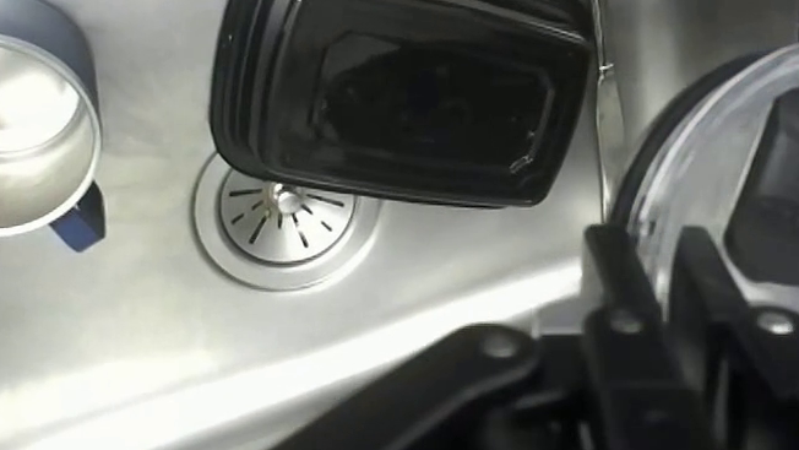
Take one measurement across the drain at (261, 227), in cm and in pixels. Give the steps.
Actual size ≈ 10.9 cm
Edge pixels: (194, 209), (360, 255)
Size in pixels = √((360 − 194)² + (255 − 209)²) = 172 px
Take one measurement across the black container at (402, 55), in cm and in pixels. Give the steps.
Actual size ≈ 21.4 cm
Edge pixels: (219, 38), (581, 107)
Size in pixels = √((581 − 219)² + (107 − 38)²) = 369 px
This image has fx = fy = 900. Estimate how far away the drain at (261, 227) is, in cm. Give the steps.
Distance from the camera = focal length × actual size / size in pixels = 900 × 10.9 / 172 = 57.0 cm
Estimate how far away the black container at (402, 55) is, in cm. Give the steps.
Distance from the camera = focal length × actual size / size in pixels = 900 × 21.4 / 369 = 52.2 cm
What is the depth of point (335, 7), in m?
0.466
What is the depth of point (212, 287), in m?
0.562
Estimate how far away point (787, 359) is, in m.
0.119
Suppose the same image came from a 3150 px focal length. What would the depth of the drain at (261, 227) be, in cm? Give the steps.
Distance from the camera = focal length × actual size / size in pixels = 3150 × 10.9 / 172 = 199.6 cm
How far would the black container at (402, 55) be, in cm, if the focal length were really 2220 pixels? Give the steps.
Distance from the camera = focal length × actual size / size in pixels = 2220 × 21.4 / 369 = 128.7 cm
